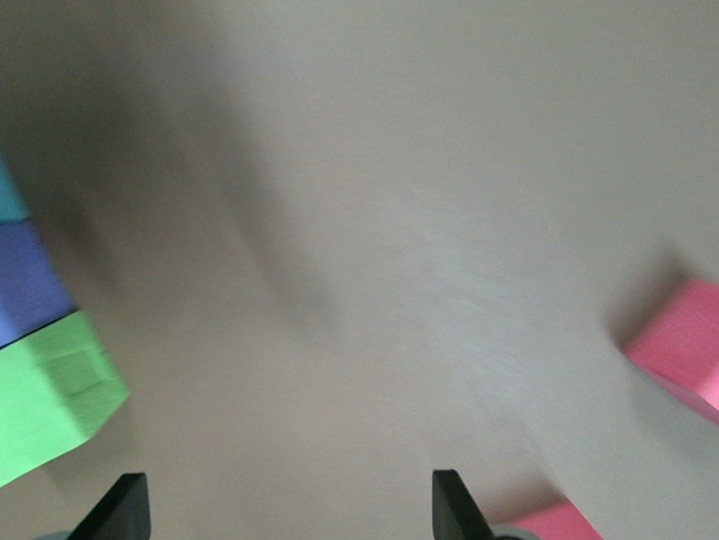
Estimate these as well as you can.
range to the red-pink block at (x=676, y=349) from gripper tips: 22 centimetres
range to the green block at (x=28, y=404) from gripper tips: 15 centimetres
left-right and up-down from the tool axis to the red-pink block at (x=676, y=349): 20 centimetres right, 2 centimetres up
